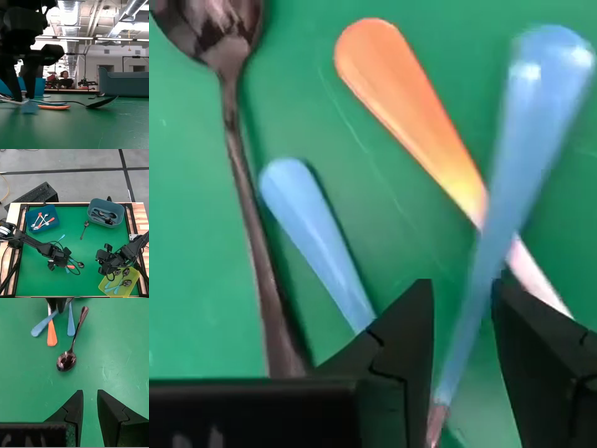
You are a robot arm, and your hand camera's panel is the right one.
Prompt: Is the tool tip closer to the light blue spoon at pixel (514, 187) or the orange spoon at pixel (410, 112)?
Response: The light blue spoon.

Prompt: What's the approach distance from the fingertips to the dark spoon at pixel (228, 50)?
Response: ~3.8 cm.

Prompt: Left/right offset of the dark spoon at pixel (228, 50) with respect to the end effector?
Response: 7.1 cm to the left.

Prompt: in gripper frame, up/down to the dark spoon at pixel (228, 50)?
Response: 6.5 cm up.

